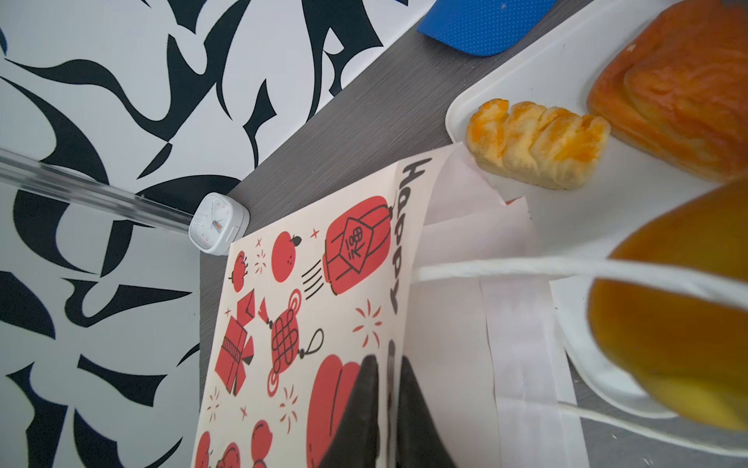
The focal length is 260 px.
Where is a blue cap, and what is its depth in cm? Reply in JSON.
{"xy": [479, 26], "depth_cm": 30.9}
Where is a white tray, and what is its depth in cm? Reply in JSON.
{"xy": [585, 220], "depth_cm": 22.1}
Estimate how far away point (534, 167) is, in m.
0.22
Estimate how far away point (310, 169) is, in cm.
42.6
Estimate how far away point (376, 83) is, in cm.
41.0
